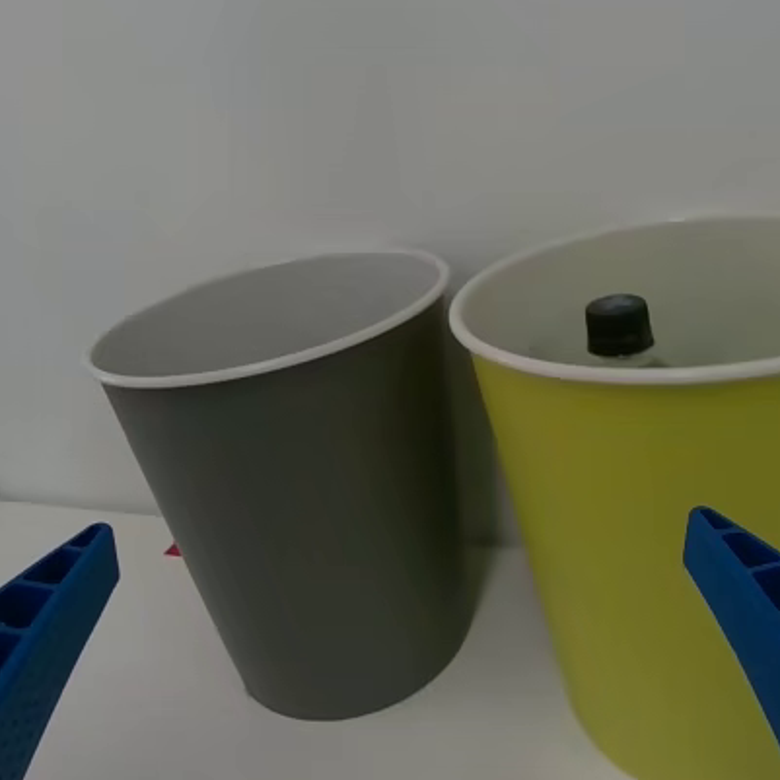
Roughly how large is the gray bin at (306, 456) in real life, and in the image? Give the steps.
Physical size: about 27.6 cm
Edge pixels: (246, 273), (439, 668)
Size in the image = sqrt((439 - 246)^2 + (668 - 273)^2) = 440 px
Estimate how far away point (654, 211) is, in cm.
41.5
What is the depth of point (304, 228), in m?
0.516
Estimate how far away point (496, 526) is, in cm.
55.4
